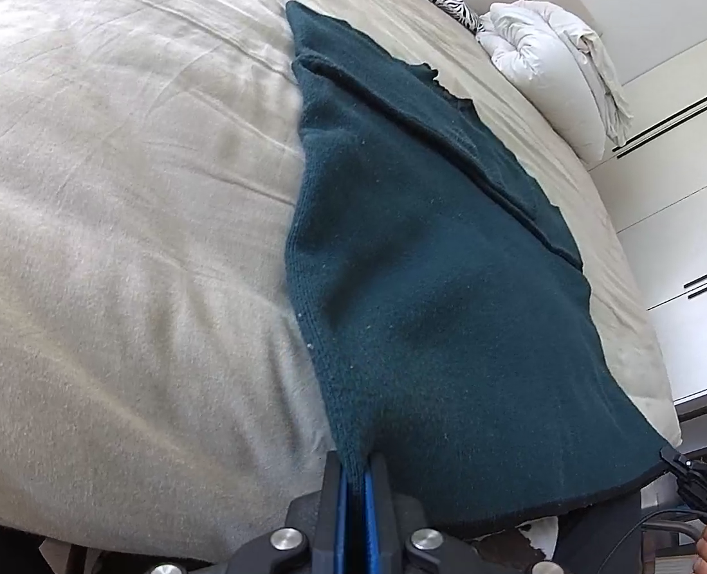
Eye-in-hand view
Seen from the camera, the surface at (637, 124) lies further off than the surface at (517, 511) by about 1741 mm.
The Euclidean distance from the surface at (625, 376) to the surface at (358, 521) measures 660 mm.
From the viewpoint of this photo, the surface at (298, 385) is 150 mm away.
